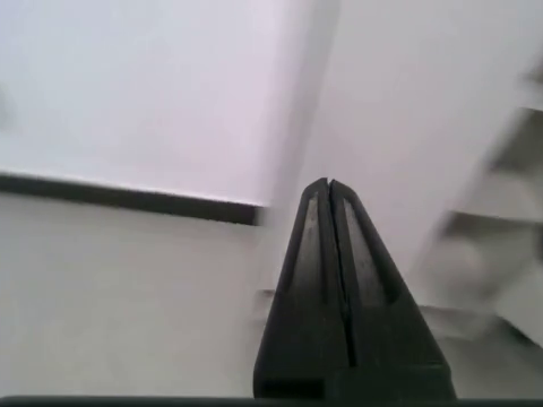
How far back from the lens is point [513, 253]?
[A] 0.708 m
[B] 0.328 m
A
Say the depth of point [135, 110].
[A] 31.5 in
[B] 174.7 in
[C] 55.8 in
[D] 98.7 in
A
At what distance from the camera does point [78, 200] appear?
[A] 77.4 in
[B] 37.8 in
B
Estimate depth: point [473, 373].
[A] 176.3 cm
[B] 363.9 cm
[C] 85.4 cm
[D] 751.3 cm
C
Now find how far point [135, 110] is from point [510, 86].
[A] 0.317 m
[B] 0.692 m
B
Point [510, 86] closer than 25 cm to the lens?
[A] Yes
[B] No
B
